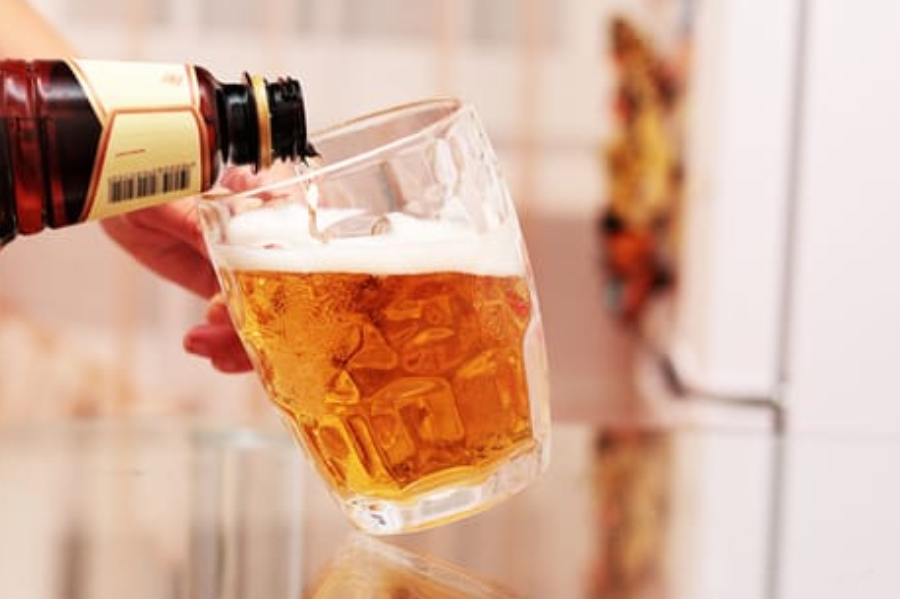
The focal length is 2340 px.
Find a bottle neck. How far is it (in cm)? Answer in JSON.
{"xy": [128, 138], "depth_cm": 68.8}
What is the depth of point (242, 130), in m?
0.706
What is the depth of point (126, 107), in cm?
68.7
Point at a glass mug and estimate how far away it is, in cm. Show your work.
Position in the image: (392, 313)
Opposite edges: (337, 128), (454, 517)
Size in the image = sqrt((454 - 337)^2 + (517 - 128)^2) = 406 px
Real size: about 12.4 cm
Depth = focal length * real size / size in the image = 2340 * 12.4 / 406 = 71.5 cm
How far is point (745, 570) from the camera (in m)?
0.746
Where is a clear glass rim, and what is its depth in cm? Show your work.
Position in the image: (360, 158)
Opposite edges: (199, 203), (462, 101)
Size in the image = sqrt((462 - 199)^2 + (203 - 101)^2) = 282 px
Real size: about 8.9 cm
Depth = focal length * real size / size in the image = 2340 * 8.9 / 282 = 73.9 cm
